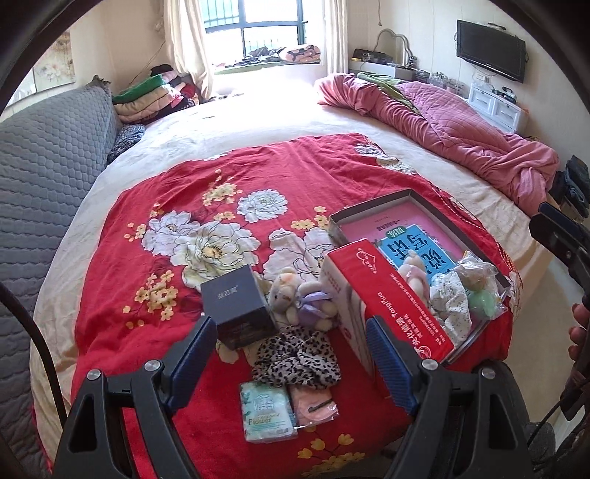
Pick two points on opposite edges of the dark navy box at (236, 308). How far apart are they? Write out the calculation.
Real size ~ 9.8 cm
Edges: (222, 275), (251, 344)
Size in pixels = sqrt((251 - 222)**2 + (344 - 275)**2) = 75 px
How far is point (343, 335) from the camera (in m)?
0.273
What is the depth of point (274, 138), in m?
0.704
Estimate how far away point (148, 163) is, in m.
0.695
